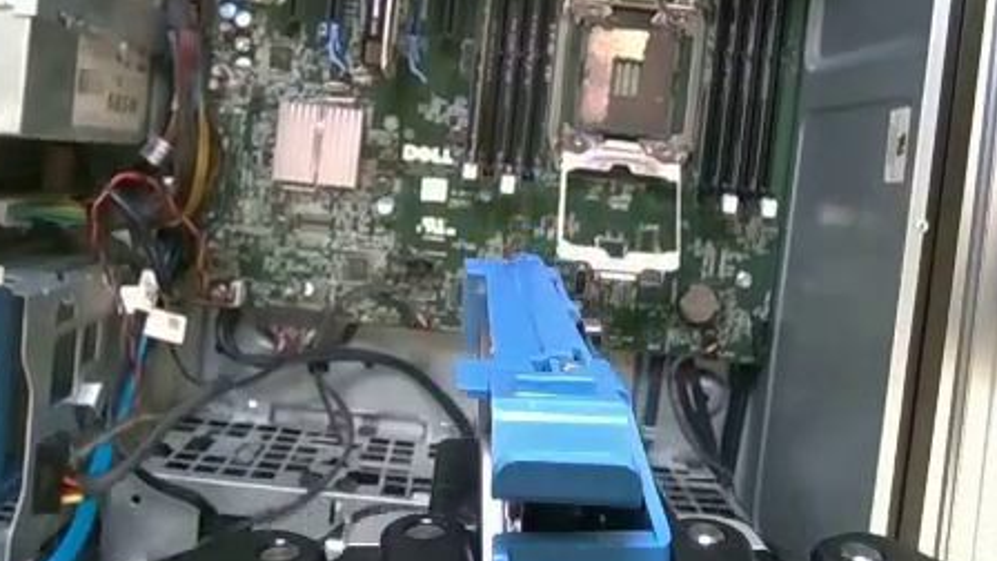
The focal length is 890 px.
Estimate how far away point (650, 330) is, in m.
0.480
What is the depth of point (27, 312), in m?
0.338
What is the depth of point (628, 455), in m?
0.112
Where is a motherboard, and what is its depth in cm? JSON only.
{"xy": [508, 14], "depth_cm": 46.6}
